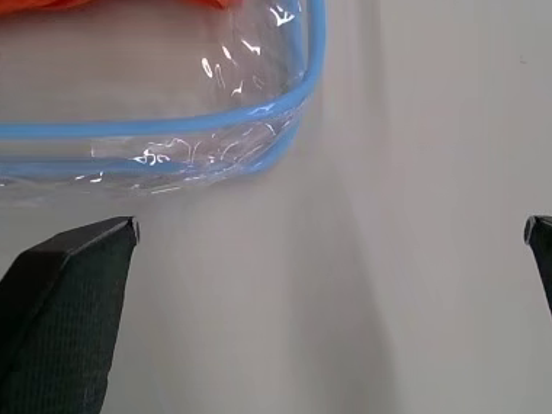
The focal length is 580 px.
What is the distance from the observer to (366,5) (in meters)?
0.195

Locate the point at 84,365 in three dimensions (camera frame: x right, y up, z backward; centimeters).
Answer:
(-2.6, -2.1, -7.8)

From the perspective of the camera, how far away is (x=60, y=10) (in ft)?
0.555

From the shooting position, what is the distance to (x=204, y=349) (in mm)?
144

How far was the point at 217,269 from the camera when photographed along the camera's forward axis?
0.153 m

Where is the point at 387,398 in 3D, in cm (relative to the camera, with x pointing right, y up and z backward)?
(2.8, -4.8, -14.7)

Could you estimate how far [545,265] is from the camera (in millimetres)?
97

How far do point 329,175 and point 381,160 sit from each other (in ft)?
0.058

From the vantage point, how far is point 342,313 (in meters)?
0.154

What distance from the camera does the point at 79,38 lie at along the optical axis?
167mm

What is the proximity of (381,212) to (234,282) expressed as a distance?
48 mm

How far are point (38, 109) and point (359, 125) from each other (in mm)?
94

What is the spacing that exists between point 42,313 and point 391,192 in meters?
0.122

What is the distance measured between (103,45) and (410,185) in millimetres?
100

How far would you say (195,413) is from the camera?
138mm

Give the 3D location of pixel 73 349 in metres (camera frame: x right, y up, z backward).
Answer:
(-0.025, -0.018, -0.073)

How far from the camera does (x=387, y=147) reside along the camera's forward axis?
0.577ft

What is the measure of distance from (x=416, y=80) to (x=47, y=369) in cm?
15.4
